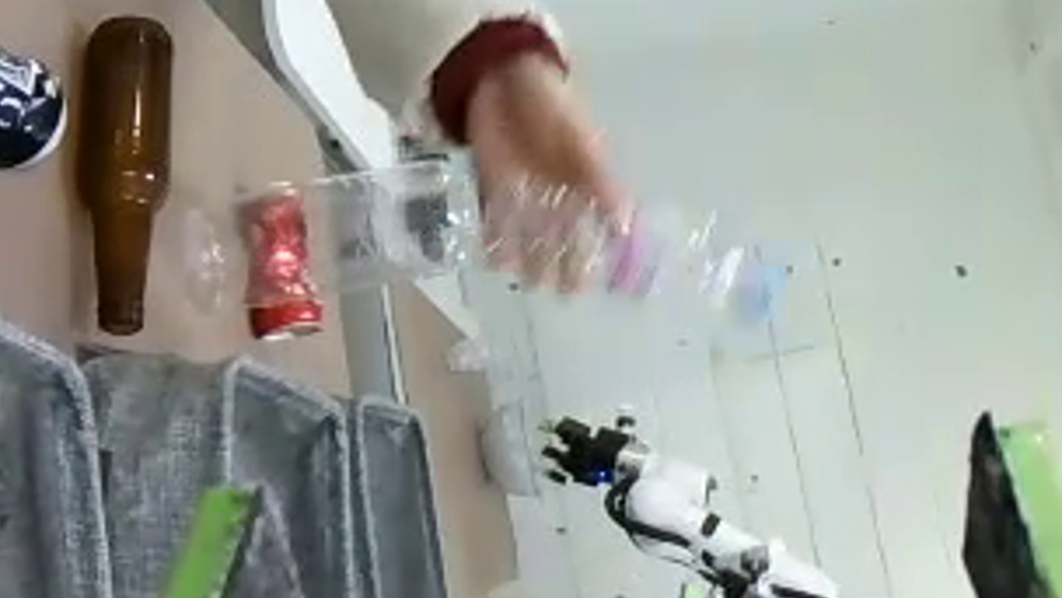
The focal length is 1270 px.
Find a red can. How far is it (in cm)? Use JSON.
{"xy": [284, 299], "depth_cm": 98.0}
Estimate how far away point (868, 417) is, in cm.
353.3
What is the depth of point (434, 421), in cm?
232.2
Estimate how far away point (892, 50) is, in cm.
393.3
